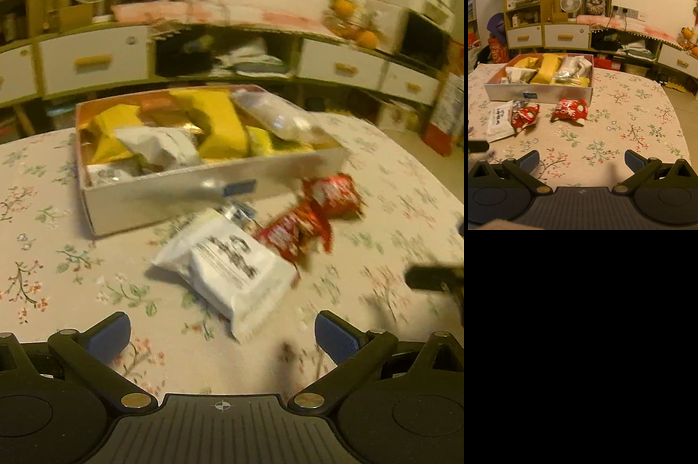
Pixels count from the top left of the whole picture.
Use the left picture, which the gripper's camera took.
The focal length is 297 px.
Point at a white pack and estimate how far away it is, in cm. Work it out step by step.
Location: (231, 270)
Opposite edges: (183, 228), (273, 309)
Span in pixels = sqrt((273 - 183)^2 + (309 - 228)^2) = 121 px
Real span: about 8.1 cm
Depth = focal length * real span / span in pixels = 297 * 8.1 / 121 = 19.9 cm
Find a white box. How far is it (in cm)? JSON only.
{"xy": [159, 203], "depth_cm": 22.3}
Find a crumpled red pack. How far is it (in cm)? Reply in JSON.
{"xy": [290, 230], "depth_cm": 20.0}
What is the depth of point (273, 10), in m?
0.88
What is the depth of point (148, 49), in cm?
78.9
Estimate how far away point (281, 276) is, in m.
0.19
